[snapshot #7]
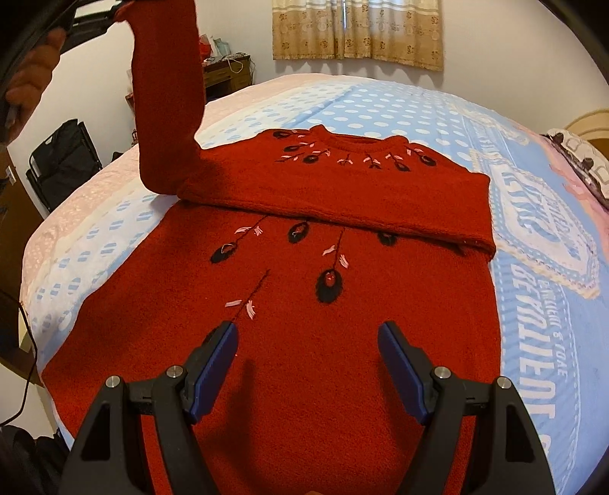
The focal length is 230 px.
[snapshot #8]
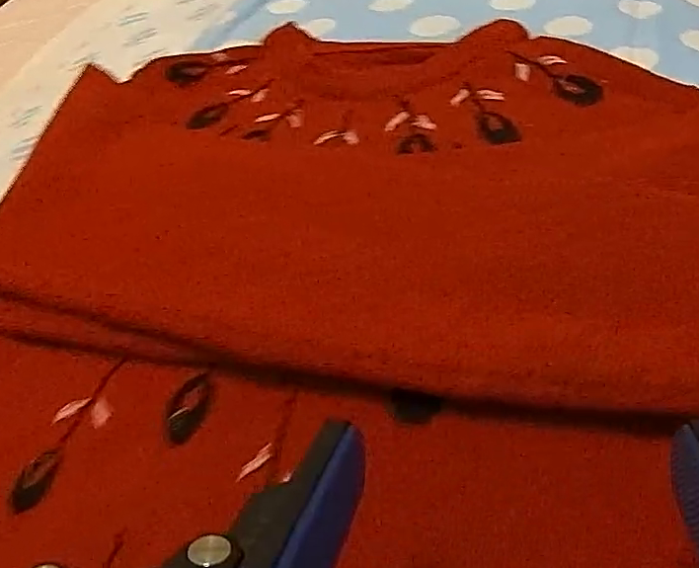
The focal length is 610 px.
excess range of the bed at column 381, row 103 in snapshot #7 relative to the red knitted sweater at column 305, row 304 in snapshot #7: 368mm
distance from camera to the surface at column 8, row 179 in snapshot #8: 376mm
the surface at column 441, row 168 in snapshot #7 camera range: 275mm
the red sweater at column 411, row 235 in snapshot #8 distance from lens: 237mm
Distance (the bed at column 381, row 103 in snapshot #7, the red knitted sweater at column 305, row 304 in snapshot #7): 643mm
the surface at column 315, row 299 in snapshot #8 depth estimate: 218mm
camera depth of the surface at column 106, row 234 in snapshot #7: 252mm
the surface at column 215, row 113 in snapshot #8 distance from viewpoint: 346mm
